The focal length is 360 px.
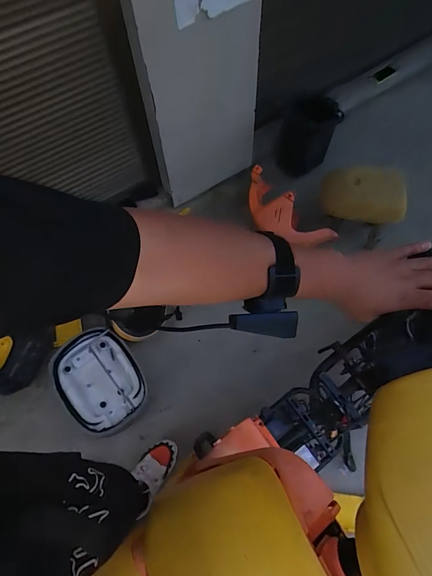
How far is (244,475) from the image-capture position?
1.454ft

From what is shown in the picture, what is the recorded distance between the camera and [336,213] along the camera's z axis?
1.508m

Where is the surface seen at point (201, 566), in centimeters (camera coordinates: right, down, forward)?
(-1.9, 37.7, 48.8)

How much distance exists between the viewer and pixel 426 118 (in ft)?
5.959

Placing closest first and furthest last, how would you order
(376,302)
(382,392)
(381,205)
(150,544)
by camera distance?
(382,392) < (376,302) < (150,544) < (381,205)

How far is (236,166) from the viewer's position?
5.180 ft

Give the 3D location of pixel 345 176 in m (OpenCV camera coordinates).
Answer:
(0.520, -0.448, 1.451)

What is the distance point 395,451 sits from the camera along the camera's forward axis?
307 millimetres

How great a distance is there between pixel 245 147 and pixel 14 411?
129.1 cm

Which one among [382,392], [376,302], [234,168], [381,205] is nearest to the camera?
[382,392]

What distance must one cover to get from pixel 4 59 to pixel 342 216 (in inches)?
50.12

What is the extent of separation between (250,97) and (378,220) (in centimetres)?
69.0

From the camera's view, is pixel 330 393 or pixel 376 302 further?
pixel 330 393

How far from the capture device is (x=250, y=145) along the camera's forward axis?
1.487 metres

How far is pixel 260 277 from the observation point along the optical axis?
1.173 feet

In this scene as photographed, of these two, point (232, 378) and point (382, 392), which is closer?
point (382, 392)

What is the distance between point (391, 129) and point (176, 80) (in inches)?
51.14

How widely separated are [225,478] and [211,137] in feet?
3.846

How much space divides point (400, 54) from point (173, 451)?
2.178 metres

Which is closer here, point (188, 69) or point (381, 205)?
point (188, 69)

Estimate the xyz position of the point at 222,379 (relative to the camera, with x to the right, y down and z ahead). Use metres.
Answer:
(0.023, 0.321, 1.267)

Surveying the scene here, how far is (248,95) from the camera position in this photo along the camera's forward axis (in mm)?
1212

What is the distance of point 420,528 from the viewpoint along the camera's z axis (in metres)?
0.275
